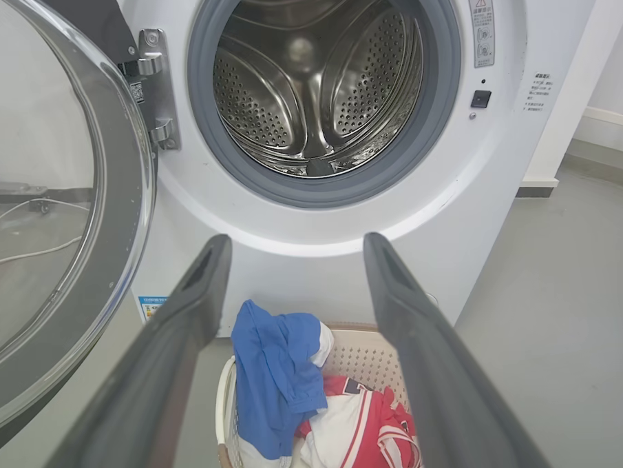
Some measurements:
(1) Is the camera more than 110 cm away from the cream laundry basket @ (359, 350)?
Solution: no
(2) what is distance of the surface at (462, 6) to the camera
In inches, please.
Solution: approx. 15.0 in
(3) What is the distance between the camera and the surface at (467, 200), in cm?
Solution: approx. 51.5 cm
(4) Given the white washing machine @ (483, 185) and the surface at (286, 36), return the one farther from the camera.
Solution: the surface at (286, 36)
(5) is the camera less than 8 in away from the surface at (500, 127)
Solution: no
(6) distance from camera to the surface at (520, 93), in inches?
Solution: approx. 16.8 in
